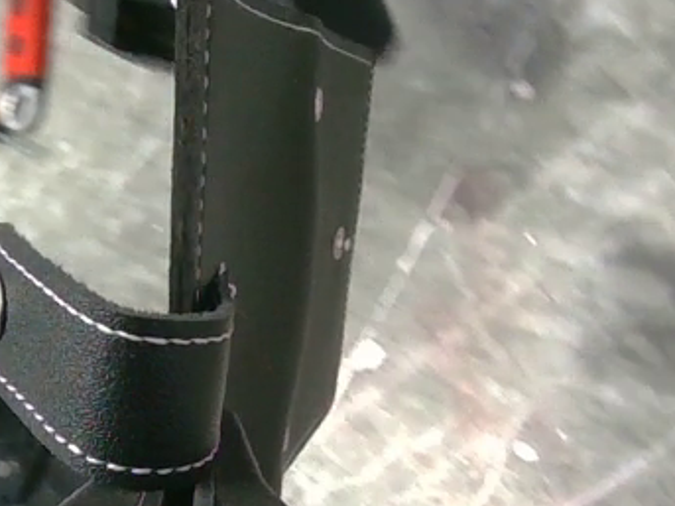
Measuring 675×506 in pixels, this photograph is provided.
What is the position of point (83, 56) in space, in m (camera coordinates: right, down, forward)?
(-0.160, -0.123, 0.528)

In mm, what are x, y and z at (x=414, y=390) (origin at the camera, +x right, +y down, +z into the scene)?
(31, 58, 362)

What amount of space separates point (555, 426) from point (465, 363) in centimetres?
4.3

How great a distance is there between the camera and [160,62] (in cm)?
29.4

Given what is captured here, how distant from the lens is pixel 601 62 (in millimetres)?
343

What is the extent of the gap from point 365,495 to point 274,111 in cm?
26.9

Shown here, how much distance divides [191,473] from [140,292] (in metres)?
0.376

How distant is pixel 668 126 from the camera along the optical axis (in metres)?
0.325

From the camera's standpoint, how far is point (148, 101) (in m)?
0.486

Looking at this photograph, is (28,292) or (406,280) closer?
(28,292)

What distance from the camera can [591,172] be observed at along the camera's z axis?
0.338 metres

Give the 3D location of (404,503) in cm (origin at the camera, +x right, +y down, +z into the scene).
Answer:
(2.7, 10.4, 35.5)

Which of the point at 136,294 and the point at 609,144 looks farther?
the point at 136,294

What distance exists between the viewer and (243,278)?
0.125 metres

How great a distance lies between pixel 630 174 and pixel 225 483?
0.864 ft

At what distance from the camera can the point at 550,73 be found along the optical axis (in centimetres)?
35.3

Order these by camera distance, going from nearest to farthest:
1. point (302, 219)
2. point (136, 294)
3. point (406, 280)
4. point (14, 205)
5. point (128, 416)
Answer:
point (128, 416), point (302, 219), point (406, 280), point (136, 294), point (14, 205)

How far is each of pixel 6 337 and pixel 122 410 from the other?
2.2 cm

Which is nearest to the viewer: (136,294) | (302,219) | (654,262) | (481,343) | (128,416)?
(128,416)

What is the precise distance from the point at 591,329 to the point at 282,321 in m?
0.209

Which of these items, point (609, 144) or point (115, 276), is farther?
point (115, 276)

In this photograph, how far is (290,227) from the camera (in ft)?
0.463

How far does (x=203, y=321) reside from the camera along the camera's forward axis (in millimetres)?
98
